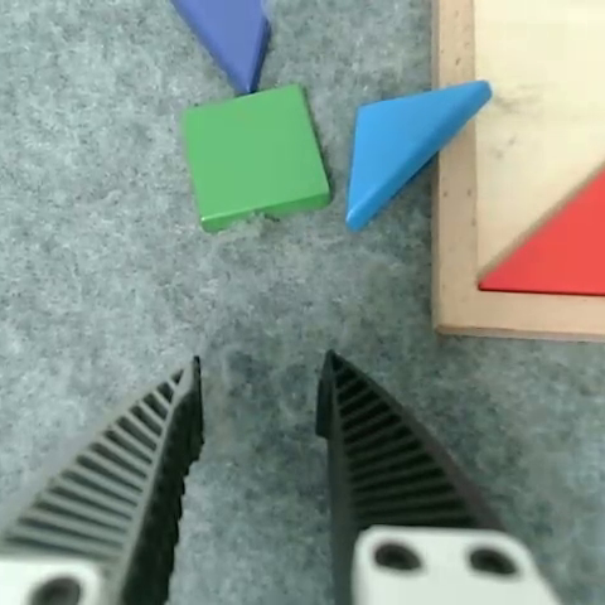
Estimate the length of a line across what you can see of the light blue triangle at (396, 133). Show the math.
Physical size: about 2.3 cm
Endpoints: (368, 104), (426, 163)
Apparent size = sqrt((426 - 368)^2 + (163 - 104)^2) = 83 px
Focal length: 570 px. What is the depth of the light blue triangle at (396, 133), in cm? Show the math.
Depth = focal length * physical size / apparent size = 570 * 2.3 / 83 = 15.8 cm
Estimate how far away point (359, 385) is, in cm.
11.9
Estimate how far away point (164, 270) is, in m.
0.160
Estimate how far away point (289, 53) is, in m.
0.170
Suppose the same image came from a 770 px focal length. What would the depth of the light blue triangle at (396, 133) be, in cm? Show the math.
Depth = focal length * physical size / apparent size = 770 * 2.3 / 83 = 21.3 cm
